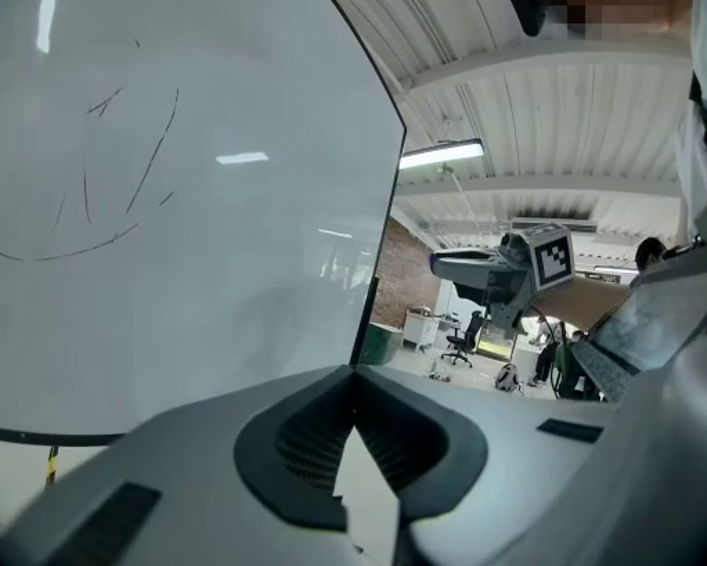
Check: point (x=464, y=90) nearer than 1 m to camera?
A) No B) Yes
A
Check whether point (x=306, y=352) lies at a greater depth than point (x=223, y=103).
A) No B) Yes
B
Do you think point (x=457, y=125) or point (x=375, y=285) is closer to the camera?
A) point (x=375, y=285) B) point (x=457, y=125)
A
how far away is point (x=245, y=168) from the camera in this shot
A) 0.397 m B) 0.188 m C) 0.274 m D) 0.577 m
C
